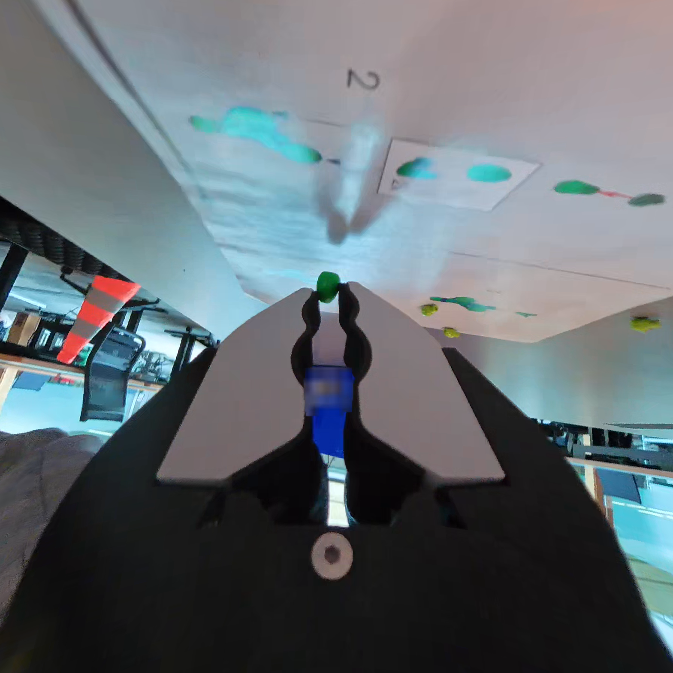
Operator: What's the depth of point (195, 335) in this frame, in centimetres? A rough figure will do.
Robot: Its depth is about 395 centimetres.
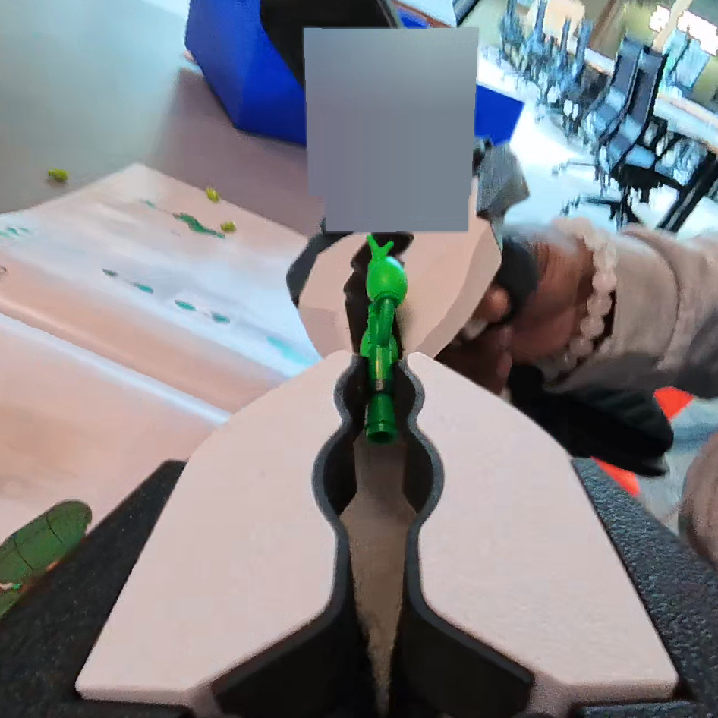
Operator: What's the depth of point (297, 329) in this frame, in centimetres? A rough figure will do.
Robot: Its depth is about 31 centimetres.
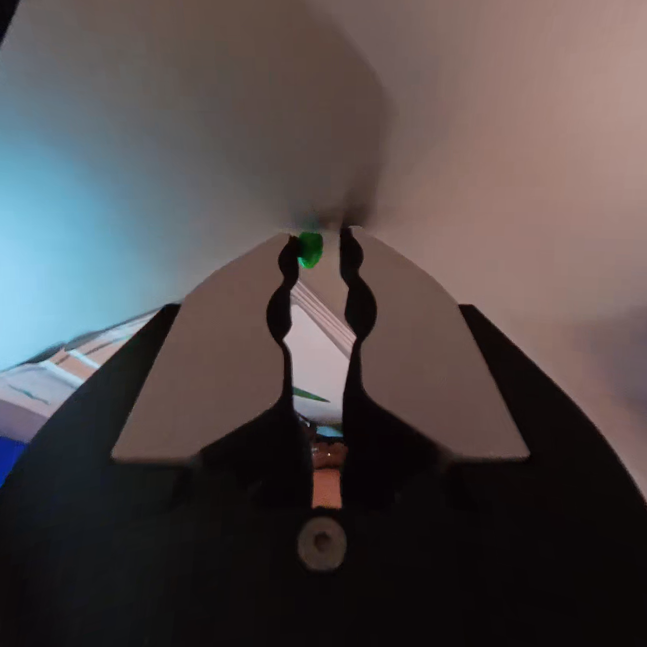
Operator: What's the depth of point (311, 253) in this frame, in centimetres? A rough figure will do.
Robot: Its depth is about 13 centimetres.
